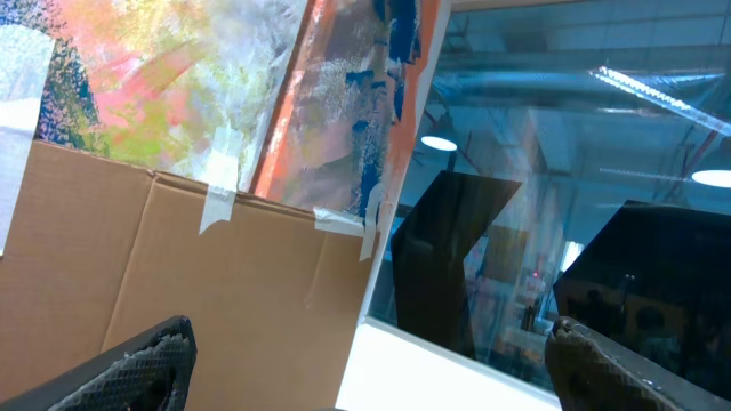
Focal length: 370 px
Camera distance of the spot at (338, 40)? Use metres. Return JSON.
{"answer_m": 0.722}
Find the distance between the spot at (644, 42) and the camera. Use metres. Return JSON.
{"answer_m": 0.777}
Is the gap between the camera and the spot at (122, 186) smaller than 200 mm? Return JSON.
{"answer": false}
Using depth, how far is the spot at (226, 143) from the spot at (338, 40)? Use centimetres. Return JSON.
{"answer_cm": 31.7}
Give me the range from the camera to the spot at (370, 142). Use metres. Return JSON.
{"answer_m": 0.870}
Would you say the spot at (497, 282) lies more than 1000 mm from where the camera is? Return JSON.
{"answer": false}
